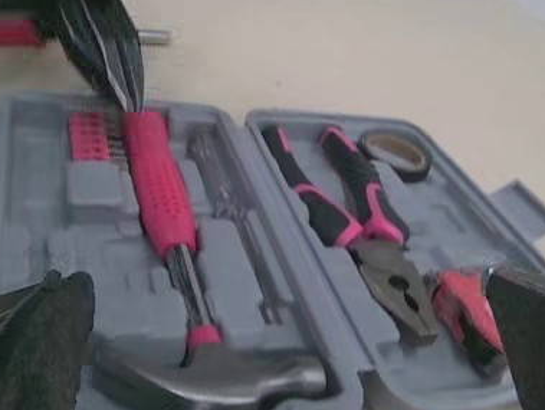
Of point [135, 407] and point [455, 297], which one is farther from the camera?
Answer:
point [455, 297]
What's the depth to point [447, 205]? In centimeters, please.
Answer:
30.7
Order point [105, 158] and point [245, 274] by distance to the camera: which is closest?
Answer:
point [245, 274]
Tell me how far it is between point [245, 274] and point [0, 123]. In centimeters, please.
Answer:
13.3
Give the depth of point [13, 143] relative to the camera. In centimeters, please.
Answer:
25.7
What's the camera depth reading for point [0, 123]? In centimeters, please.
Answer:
25.2
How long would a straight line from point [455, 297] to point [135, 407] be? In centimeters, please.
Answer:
13.6
